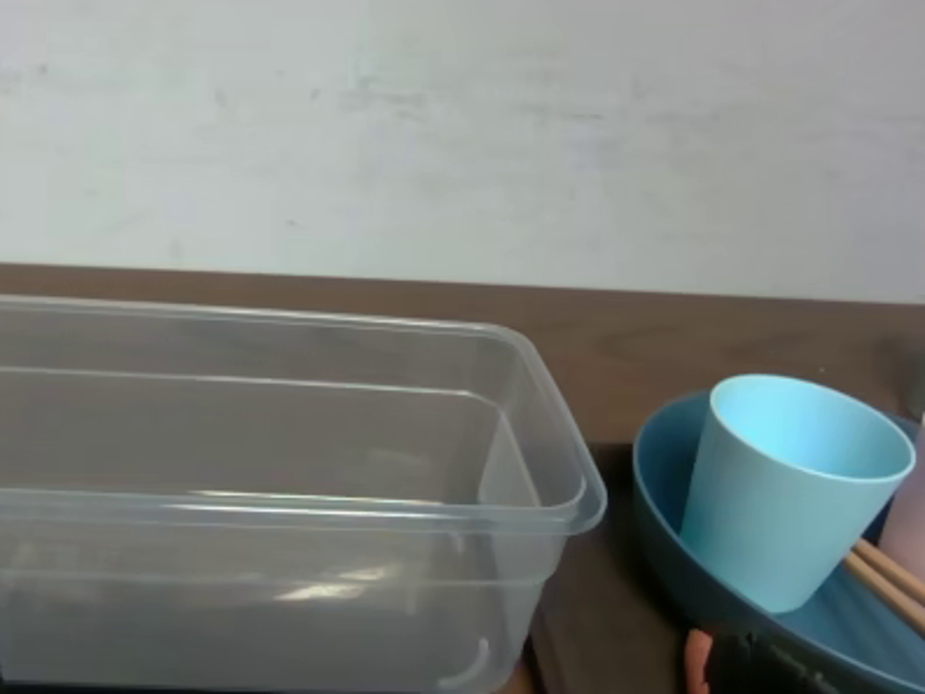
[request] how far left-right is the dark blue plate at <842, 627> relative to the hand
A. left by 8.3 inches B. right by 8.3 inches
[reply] B
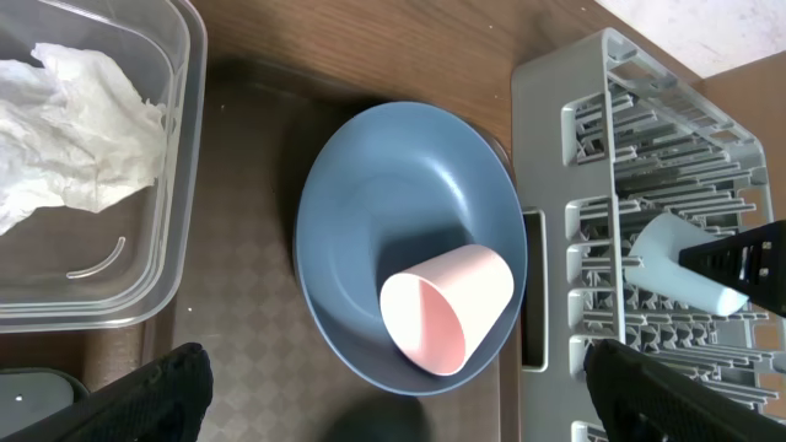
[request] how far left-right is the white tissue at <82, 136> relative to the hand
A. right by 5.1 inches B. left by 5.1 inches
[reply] B
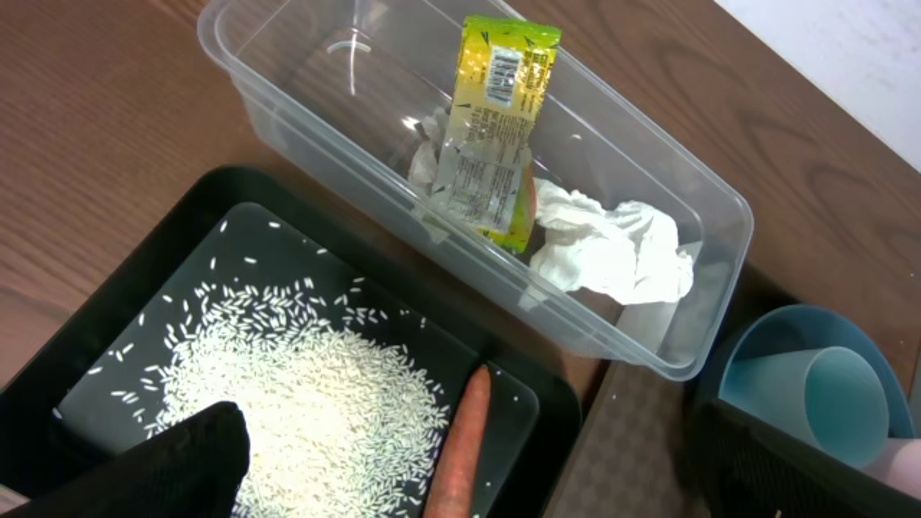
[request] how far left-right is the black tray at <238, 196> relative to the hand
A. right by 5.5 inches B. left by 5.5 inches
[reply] B
